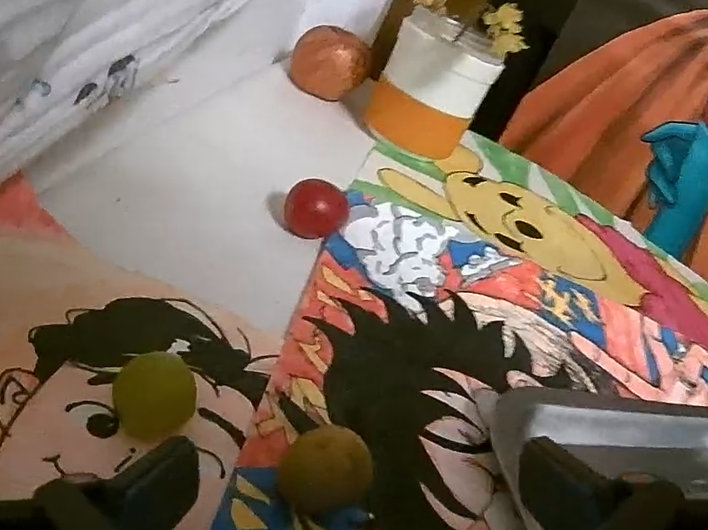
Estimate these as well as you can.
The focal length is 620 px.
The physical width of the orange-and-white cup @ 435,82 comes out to 0.08m.
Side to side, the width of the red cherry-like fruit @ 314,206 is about 0.03m.
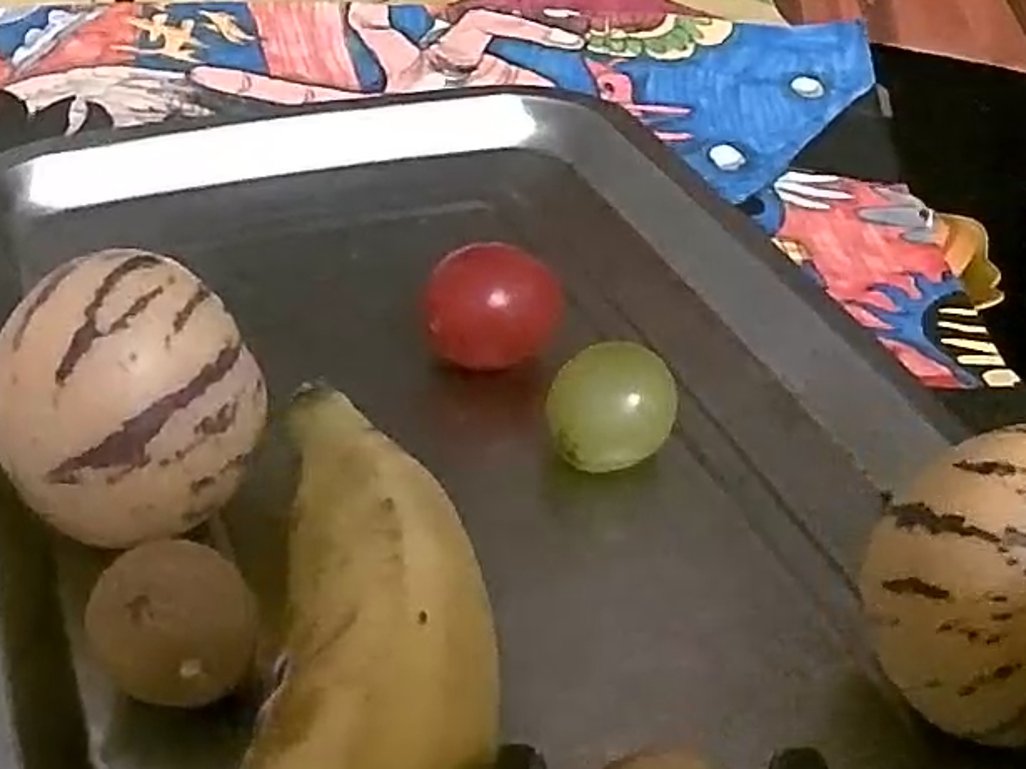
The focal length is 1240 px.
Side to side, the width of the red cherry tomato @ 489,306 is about 0.03m.
